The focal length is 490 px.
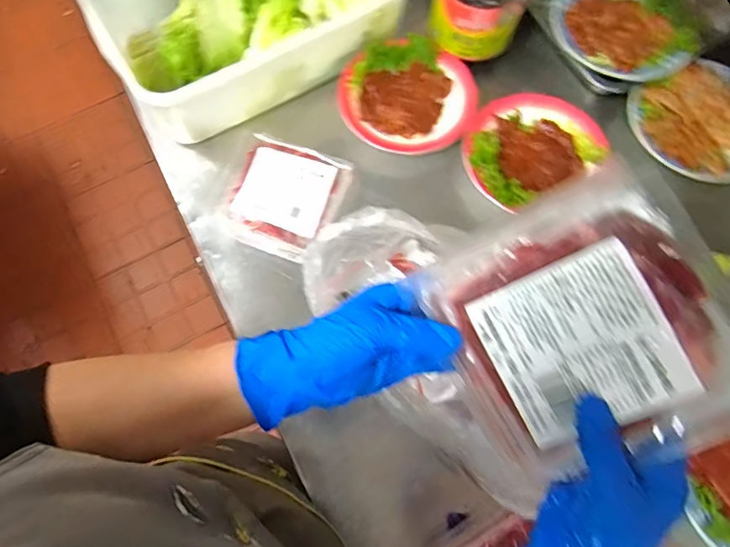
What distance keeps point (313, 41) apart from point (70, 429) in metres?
0.47

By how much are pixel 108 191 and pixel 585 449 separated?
1.40m

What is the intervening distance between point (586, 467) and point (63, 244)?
139.6 centimetres

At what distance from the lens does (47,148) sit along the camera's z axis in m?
1.39

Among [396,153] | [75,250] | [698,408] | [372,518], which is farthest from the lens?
[75,250]

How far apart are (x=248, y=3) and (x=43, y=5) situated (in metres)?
1.37

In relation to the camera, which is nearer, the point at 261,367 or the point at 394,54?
the point at 261,367

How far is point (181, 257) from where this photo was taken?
1.32m

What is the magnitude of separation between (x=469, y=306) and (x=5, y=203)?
4.817ft

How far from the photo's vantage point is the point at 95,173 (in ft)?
4.58

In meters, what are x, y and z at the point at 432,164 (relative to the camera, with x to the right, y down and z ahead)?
(0.083, -0.138, 0.617)

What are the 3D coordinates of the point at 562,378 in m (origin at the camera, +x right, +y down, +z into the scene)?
(0.123, 0.066, 0.316)

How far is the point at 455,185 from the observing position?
0.61m

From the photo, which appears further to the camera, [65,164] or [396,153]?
[65,164]

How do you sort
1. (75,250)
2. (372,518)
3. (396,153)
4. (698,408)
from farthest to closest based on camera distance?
(75,250) > (396,153) > (372,518) > (698,408)

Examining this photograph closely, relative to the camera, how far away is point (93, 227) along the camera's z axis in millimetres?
1321

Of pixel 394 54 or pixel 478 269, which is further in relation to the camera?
pixel 394 54

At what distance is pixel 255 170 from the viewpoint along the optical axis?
585 mm

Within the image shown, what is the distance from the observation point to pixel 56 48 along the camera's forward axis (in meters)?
1.49

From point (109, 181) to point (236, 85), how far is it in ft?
3.32

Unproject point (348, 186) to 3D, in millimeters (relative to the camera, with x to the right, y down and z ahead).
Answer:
(-22, -106, 591)

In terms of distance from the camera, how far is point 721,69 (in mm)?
633

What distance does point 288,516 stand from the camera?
37.7cm
